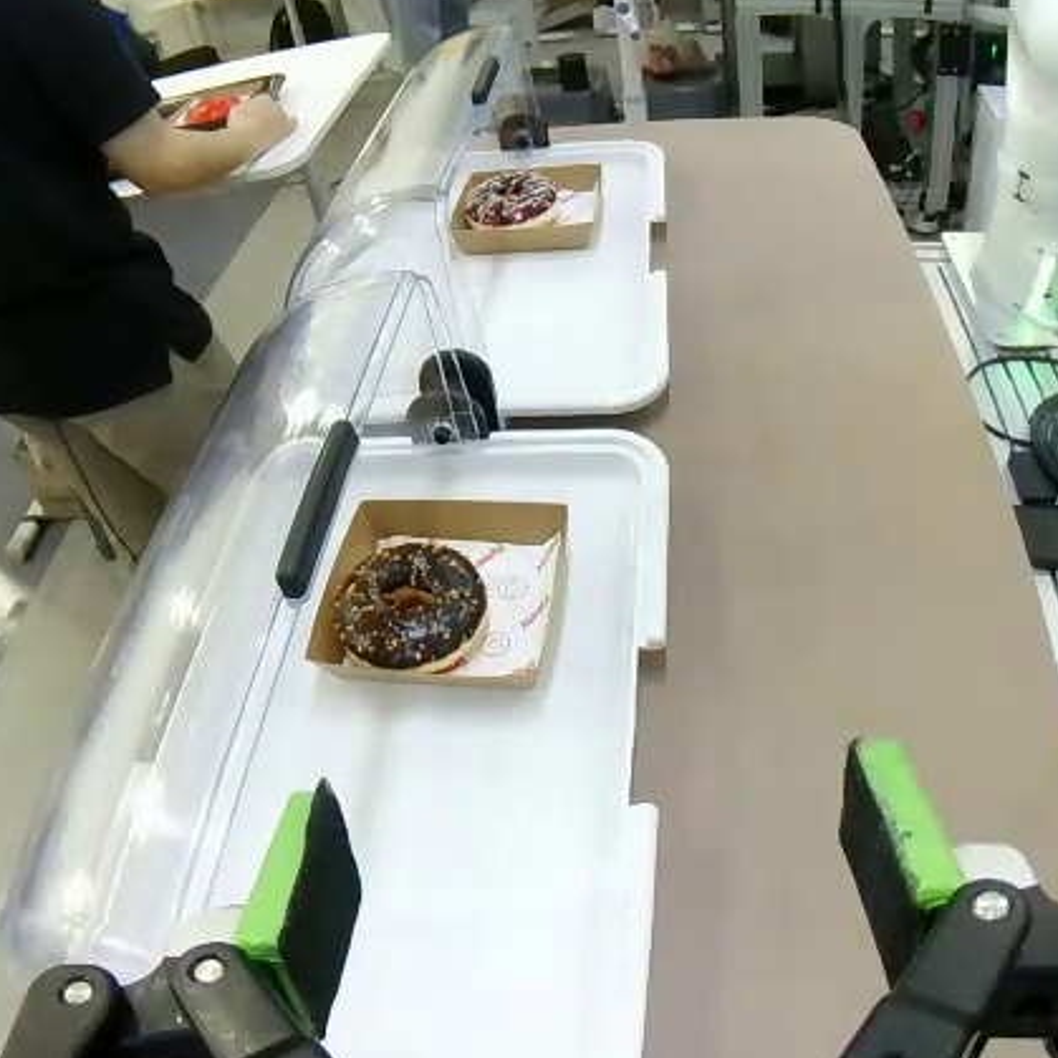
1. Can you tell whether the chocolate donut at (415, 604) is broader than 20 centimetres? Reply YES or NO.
NO.
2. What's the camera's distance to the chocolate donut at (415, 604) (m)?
Its depth is about 0.550 metres.
